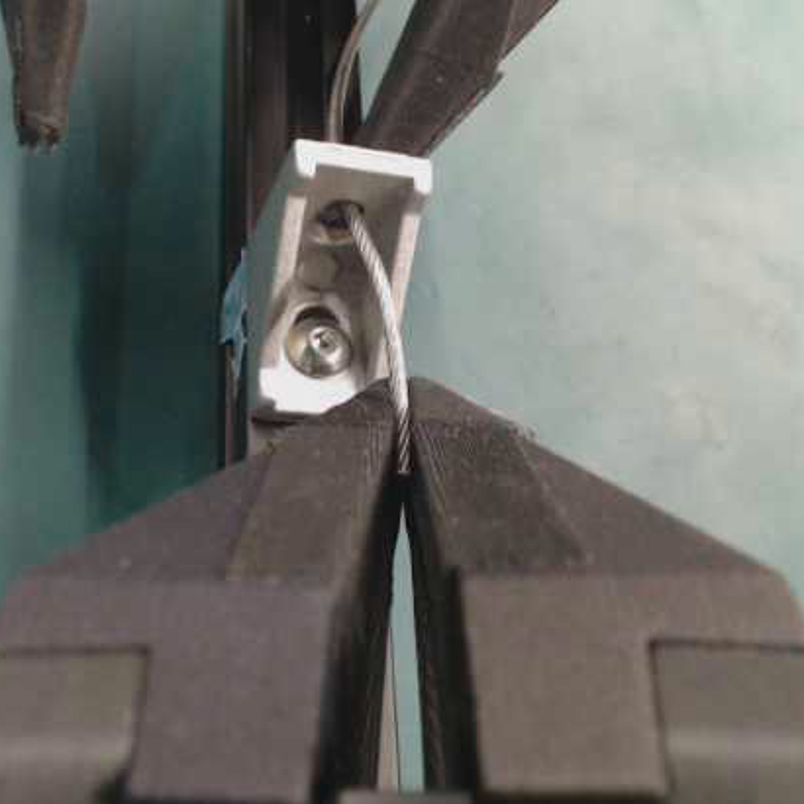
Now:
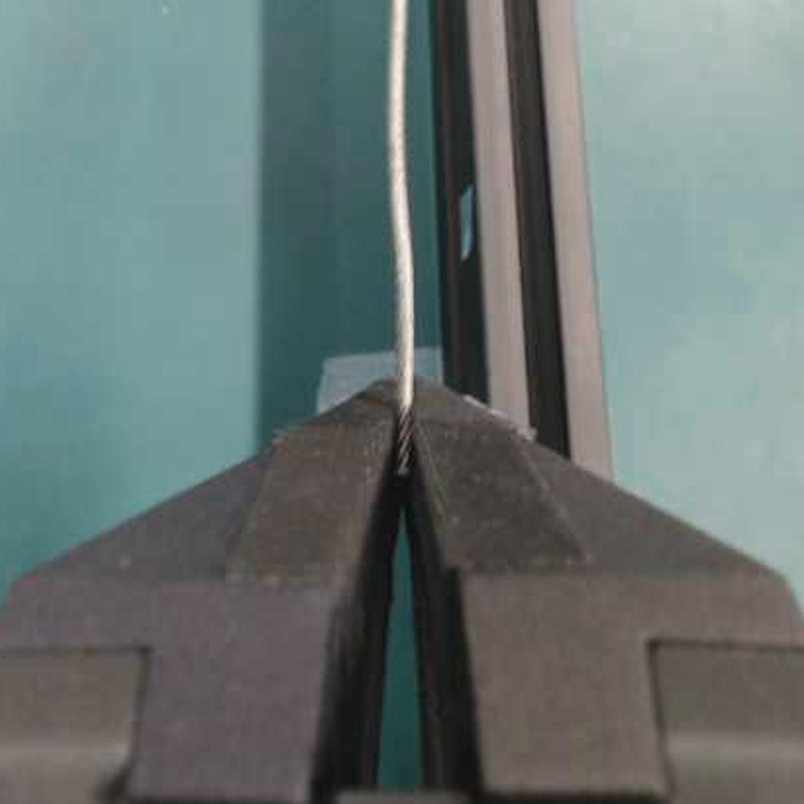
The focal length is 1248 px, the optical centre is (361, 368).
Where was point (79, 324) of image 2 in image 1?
out of view
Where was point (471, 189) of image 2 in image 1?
moved
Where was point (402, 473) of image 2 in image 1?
on the gripper
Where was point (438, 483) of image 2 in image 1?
on the gripper
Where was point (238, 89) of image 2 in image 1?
out of view
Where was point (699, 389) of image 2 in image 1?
out of view
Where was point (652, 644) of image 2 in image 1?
on the gripper
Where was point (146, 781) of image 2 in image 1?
on the gripper
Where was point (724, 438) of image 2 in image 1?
out of view
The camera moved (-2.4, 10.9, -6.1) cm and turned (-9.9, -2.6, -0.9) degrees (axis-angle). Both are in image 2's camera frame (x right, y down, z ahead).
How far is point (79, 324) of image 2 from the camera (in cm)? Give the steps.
Same point in image 1: out of view, so can't triangulate
Depth: about 20.7 cm
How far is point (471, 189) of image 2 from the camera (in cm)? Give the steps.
Same point in image 1: it moved, so can't triangulate
Depth: about 20.0 cm
